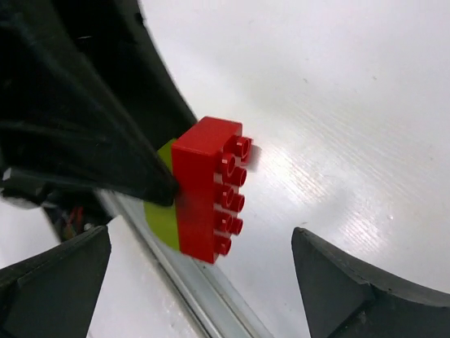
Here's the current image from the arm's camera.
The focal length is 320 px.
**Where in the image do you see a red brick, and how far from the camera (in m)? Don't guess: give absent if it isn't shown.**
(205, 187), 0.132 m

